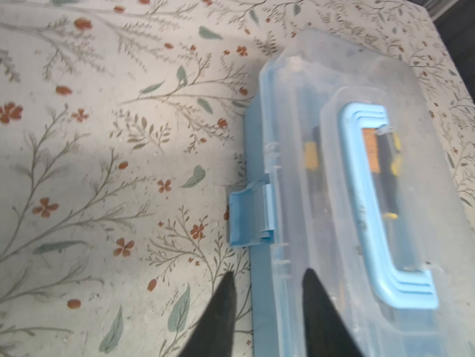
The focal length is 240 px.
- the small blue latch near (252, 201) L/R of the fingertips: Left
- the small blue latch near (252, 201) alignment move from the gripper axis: 0.4in left, then 1.5in down
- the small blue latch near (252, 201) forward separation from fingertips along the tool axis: 3.8in
